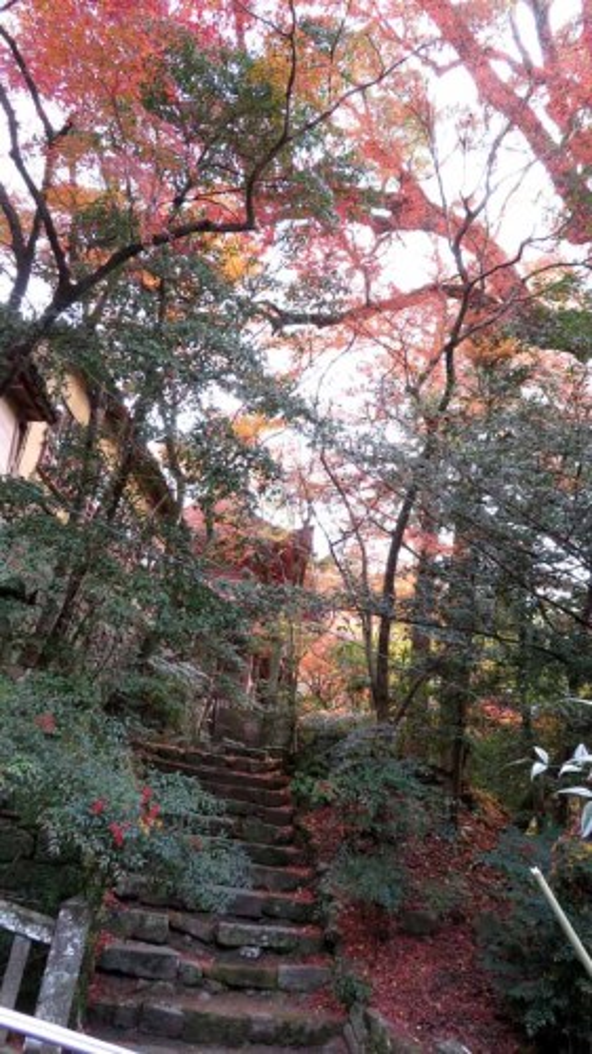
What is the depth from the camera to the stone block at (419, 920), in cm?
642.2
